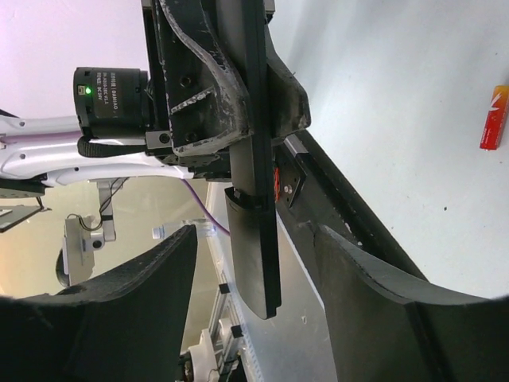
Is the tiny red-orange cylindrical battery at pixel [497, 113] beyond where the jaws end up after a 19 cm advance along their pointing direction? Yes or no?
no

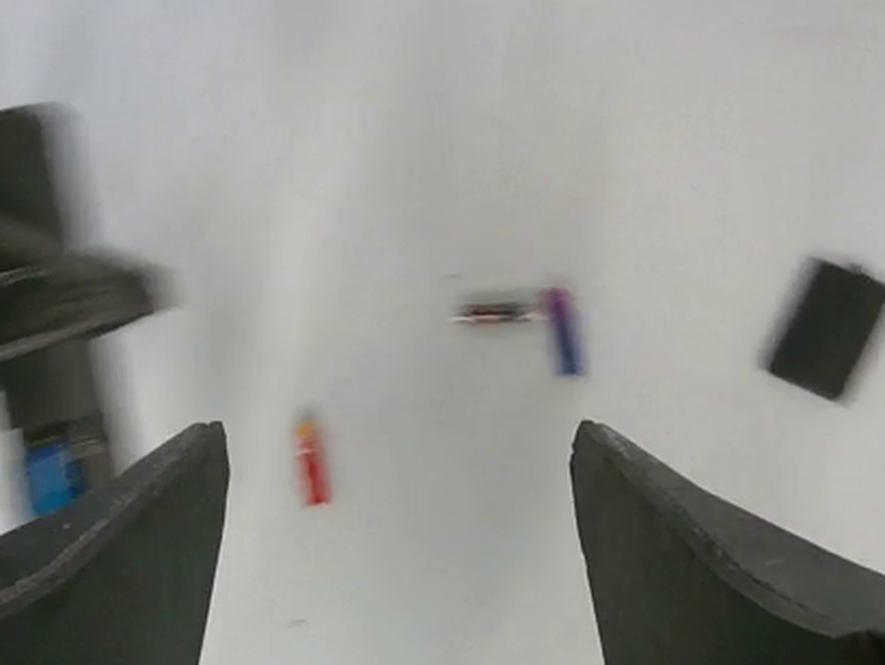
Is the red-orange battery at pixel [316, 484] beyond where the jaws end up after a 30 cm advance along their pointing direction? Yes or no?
no

